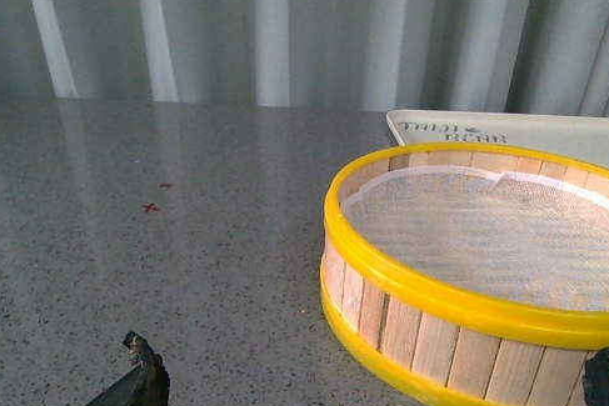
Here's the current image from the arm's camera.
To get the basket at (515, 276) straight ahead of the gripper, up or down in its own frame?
Down.

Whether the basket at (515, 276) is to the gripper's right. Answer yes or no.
Yes.

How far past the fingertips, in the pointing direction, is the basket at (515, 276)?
17.7 centimetres.

